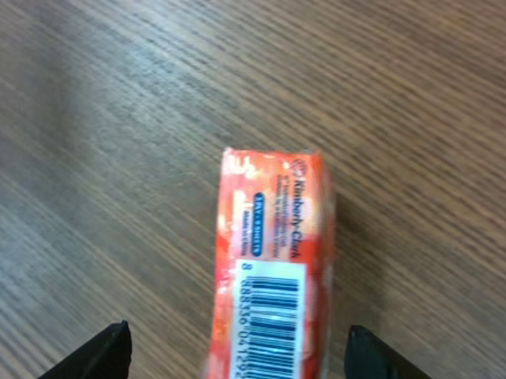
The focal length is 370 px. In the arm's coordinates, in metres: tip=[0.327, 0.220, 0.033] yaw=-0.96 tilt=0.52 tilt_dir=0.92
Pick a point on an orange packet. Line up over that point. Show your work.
Orange packet: pixel (267, 357)
Where the gripper would land: (236, 342)
Gap right in the picture ≈ 0.009 m
Gap up in the picture ≈ 0.000 m
Picture right, in the arm's axes = (cos(yaw), sin(yaw)) = (cos(-0.96), sin(-0.96)) = (0.574, -0.819)
Picture up, in the arm's axes = (-sin(yaw), cos(yaw)) = (0.819, 0.574)
Move = gap right * picture right + gap up * picture up = 0.009 * (0.574, -0.819) + 0.000 * (0.819, 0.574) = (0.005, -0.007) m
Target = tip + move = (0.327, 0.220) + (0.005, -0.007) = (0.332, 0.213) m
Length of the move = sqrt(0.005^2 + (-0.007)^2) = 0.009 m
Lined up before moving (within 0.02 m)? 0.009 < 0.02, so yes
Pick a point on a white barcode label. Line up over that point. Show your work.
White barcode label: pixel (270, 280)
Where the gripper would land: (236, 342)
Gap right in the picture ≈ 0.009 m
Gap up in the picture ≈ 0.017 m
Picture right, in the arm's axes = (cos(yaw), sin(yaw)) = (cos(-0.96), sin(-0.96)) = (0.574, -0.819)
Picture up, in the arm's axes = (-sin(yaw), cos(yaw)) = (0.819, 0.574)
Move = gap right * picture right + gap up * picture up = 0.009 * (0.574, -0.819) + 0.017 * (0.819, 0.574) = (0.019, 0.002) m
Target = tip + move = (0.327, 0.220) + (0.019, 0.002) = (0.346, 0.222) m
Length of the move = sqrt(0.019^2 + 0.002^2) = 0.019 m
Lined up before moving (within 0.02 m)? 0.019 < 0.02, so yes
